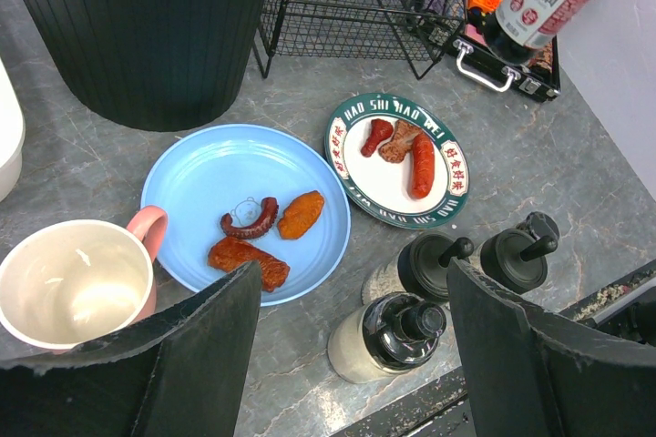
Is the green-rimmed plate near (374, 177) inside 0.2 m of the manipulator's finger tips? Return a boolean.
false
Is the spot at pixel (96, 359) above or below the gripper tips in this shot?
below
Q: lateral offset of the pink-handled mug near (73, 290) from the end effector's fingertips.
0.218 m left
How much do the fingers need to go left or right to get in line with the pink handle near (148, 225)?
0.150 m left
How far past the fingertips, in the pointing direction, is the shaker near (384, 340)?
0.035 m
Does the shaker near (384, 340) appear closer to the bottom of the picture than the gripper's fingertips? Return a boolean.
true
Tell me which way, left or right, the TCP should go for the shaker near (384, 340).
right
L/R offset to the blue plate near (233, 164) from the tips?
0.131 m left
